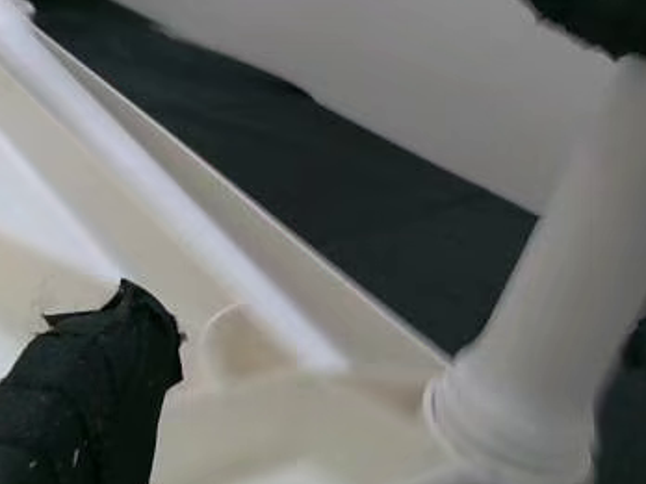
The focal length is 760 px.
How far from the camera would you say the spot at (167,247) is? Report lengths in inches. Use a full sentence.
The spot at (167,247) lies at roughly 10.7 inches from the camera.
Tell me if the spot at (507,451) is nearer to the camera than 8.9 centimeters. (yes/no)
no
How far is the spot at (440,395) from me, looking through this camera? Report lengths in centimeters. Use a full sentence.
The spot at (440,395) has a depth from the camera of 22.4 centimeters.
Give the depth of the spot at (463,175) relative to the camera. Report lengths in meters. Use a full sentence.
Along the camera's viewing axis, the spot at (463,175) is 0.579 meters out.
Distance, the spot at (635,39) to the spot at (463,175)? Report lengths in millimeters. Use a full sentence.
The spot at (635,39) and the spot at (463,175) sit about 412 millimeters from each other.
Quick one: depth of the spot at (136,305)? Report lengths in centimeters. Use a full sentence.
The spot at (136,305) sits 9.8 centimeters from the camera.
